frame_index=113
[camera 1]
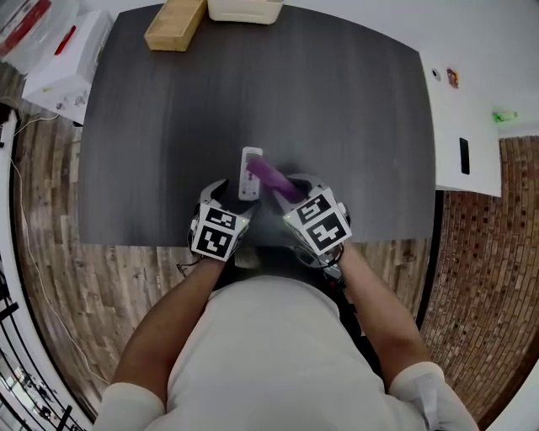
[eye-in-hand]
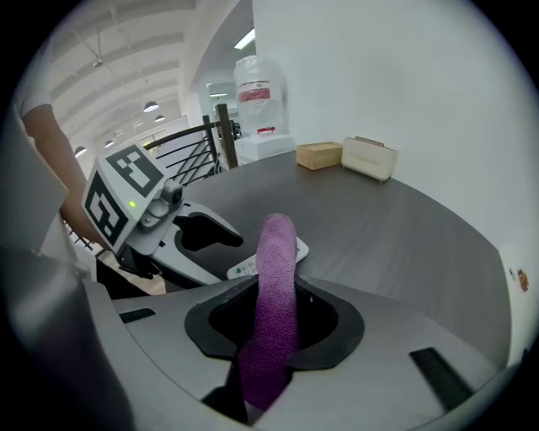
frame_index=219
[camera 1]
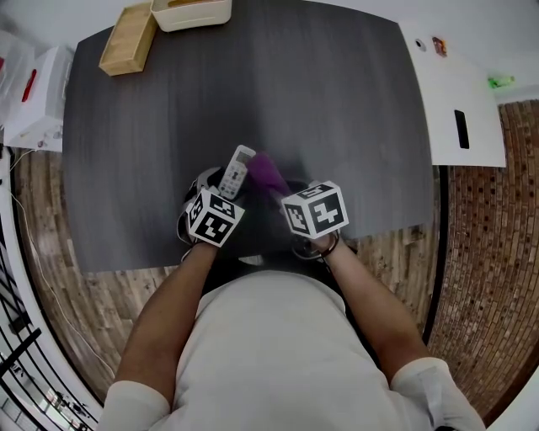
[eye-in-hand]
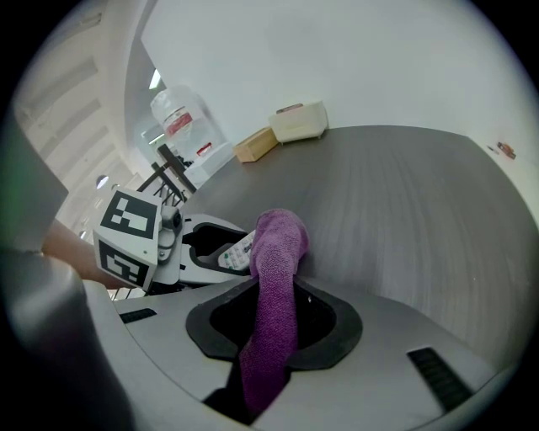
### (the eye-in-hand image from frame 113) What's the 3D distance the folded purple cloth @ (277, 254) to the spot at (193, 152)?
approximately 334.6cm

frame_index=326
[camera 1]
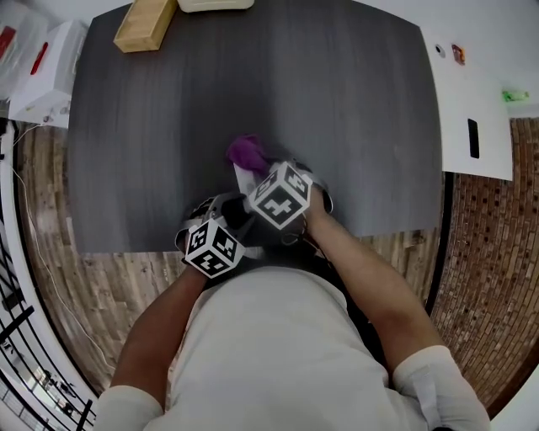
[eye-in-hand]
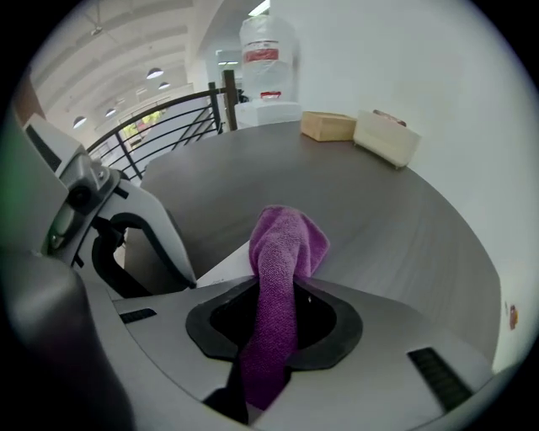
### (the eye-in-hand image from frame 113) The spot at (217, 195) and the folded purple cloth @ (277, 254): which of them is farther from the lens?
the spot at (217, 195)

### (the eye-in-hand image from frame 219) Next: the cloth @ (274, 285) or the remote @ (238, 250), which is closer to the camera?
the cloth

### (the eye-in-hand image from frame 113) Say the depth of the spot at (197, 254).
approximately 22.6cm

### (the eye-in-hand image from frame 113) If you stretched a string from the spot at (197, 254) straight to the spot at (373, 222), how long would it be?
approximately 39.5cm

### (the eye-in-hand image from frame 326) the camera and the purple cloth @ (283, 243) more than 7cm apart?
yes

